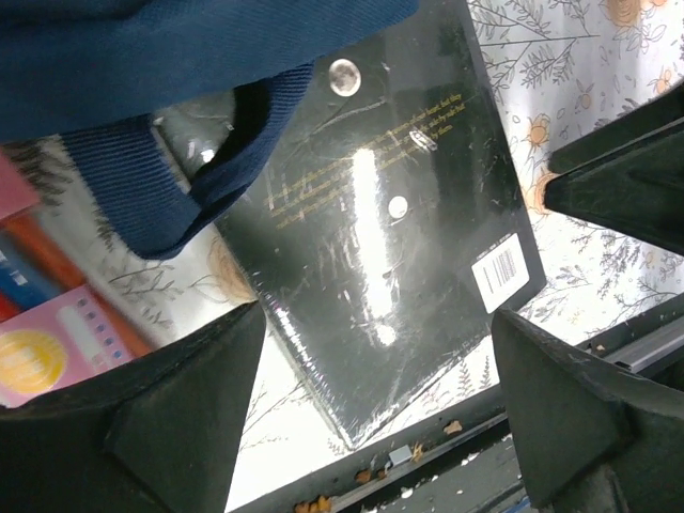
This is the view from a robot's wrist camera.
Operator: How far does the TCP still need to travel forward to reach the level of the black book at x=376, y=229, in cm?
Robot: 6 cm
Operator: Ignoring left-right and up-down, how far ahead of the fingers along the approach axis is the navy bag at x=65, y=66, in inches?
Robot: 1 in
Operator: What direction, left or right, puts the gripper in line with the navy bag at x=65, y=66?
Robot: left
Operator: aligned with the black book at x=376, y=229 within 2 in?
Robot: yes
